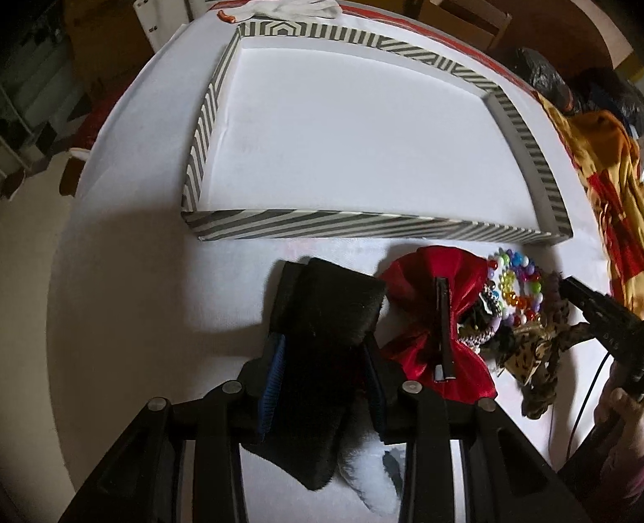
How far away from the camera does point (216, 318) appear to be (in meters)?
0.125

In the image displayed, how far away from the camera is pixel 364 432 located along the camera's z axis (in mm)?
95

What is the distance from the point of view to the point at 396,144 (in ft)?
0.592

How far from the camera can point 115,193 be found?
0.131m

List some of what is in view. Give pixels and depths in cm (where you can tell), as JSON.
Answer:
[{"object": "white glove", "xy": [290, 8]}, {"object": "red satin bow", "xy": [439, 327], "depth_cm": 11.6}, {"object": "striped tray", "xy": [364, 229], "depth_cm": 13.6}, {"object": "black furry pouch", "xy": [318, 327], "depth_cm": 11.7}]

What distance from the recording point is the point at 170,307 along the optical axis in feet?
0.398

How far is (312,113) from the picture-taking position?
0.174 m

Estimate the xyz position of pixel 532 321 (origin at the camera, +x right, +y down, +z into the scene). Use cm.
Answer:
(16.5, 4.5, 14.5)

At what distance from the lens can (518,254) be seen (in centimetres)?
17.2

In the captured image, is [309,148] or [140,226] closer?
[140,226]

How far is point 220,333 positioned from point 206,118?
0.125 meters

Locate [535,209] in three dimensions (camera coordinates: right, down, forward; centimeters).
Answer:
(23.7, -6.2, 20.6)

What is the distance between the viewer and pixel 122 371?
105 millimetres

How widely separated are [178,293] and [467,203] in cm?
21.5

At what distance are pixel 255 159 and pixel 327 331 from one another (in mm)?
116

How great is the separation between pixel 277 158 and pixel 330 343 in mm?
119

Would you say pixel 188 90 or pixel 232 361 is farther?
pixel 188 90

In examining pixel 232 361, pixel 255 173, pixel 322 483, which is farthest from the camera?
pixel 255 173
